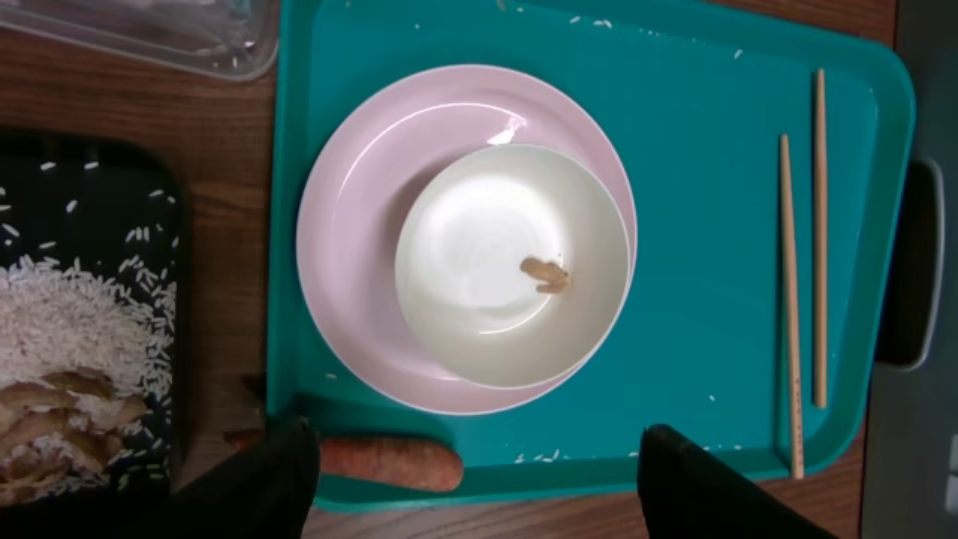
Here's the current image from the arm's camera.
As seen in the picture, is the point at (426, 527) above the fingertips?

No.

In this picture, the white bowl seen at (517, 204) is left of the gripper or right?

Right, I think.

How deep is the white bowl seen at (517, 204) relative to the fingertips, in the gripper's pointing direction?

19.2 cm ahead.

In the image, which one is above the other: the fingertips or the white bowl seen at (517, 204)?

In the image, the white bowl seen at (517, 204) is above the fingertips.

